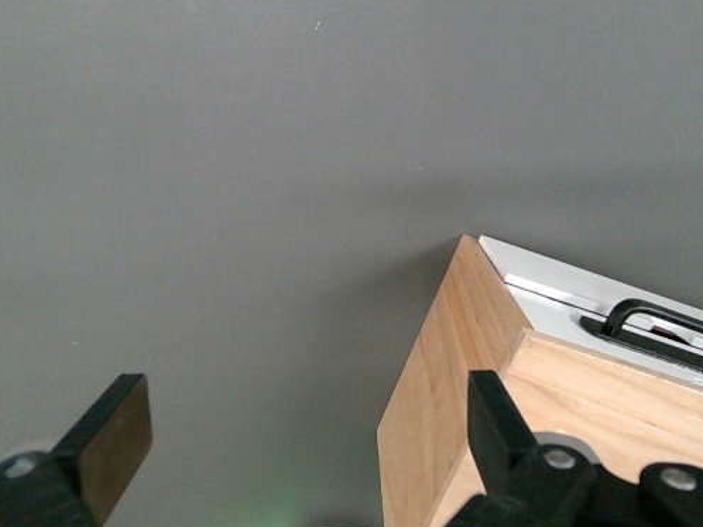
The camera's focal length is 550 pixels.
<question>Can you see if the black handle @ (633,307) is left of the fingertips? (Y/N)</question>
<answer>N.</answer>
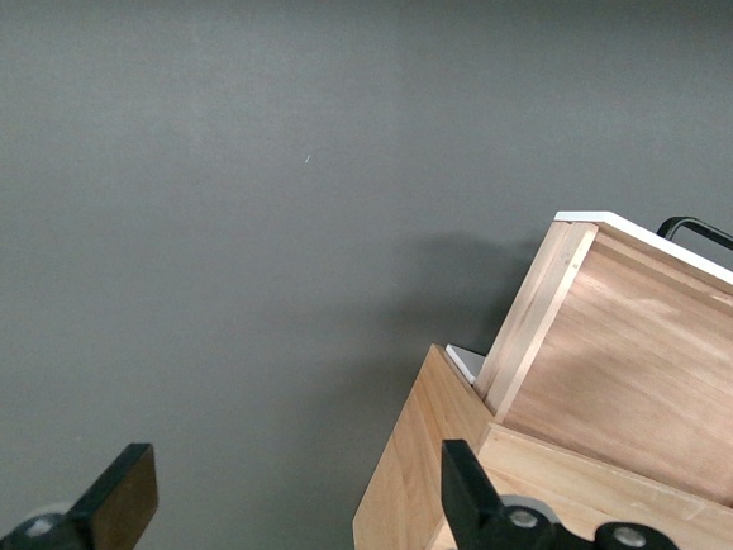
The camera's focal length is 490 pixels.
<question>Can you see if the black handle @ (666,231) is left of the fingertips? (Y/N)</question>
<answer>N.</answer>
